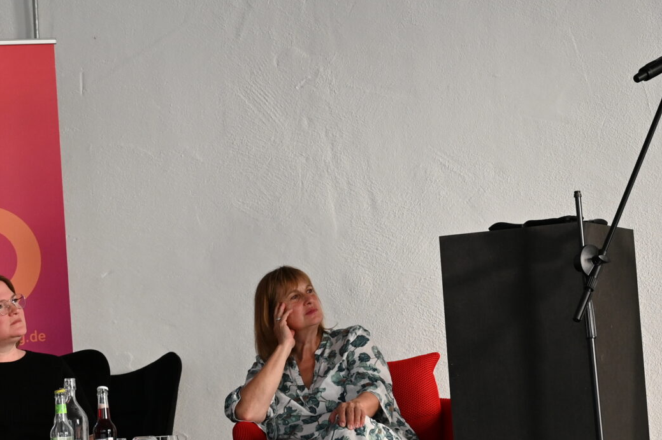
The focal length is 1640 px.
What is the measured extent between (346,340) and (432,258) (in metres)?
0.86

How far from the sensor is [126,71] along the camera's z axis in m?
6.41

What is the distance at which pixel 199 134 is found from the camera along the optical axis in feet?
20.6

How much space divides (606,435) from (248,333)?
2.54 m

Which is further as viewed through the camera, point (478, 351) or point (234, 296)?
point (234, 296)

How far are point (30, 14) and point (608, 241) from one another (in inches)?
136

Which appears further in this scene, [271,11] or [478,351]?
[271,11]

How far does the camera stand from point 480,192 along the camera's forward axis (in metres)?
5.83

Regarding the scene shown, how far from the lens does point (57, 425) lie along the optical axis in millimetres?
4484

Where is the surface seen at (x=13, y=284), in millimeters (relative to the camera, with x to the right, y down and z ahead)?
(-1107, 224, 5745)

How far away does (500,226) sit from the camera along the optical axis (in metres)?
3.91

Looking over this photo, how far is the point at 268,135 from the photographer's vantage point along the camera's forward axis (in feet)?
20.2

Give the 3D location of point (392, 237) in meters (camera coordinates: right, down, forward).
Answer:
(0.22, 0.06, 5.94)

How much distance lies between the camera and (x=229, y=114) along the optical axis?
623 centimetres

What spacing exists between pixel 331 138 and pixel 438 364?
95 centimetres

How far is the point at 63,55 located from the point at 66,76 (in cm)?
9

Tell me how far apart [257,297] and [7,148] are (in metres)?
1.27

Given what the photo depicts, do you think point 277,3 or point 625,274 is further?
point 277,3

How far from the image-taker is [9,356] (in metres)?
5.22

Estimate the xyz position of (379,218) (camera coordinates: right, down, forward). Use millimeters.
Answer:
(176, -7, 5960)

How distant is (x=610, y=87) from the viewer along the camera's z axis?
223 inches
